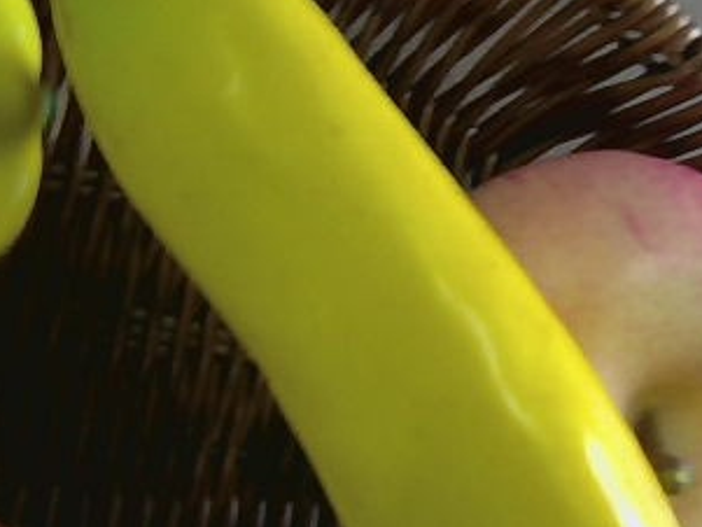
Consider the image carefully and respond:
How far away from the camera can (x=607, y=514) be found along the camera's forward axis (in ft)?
0.360

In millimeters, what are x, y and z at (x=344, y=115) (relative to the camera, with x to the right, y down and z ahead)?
(-1, -17, 126)

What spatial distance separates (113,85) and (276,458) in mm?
110

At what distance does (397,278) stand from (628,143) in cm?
11.6

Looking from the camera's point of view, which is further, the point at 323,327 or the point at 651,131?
the point at 651,131

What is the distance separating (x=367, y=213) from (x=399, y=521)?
33mm

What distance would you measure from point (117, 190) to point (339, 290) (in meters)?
0.099

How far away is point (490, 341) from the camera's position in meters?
0.115

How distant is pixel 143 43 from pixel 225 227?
0.082ft

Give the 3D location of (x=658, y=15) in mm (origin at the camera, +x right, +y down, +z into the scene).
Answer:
(57, -46, 195)

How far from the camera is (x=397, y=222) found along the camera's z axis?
120 mm

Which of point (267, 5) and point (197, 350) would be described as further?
point (197, 350)

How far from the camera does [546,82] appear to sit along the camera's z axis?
21.3cm

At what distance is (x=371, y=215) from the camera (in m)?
0.120

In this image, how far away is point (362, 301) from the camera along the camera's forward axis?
0.117 m

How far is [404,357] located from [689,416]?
2.84 inches

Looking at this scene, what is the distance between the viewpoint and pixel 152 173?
0.130m

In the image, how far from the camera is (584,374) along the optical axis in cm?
11.9

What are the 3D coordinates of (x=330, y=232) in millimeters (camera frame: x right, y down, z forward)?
(-2, -3, 119)

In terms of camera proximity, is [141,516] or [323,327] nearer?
[323,327]

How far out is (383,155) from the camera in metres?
0.124
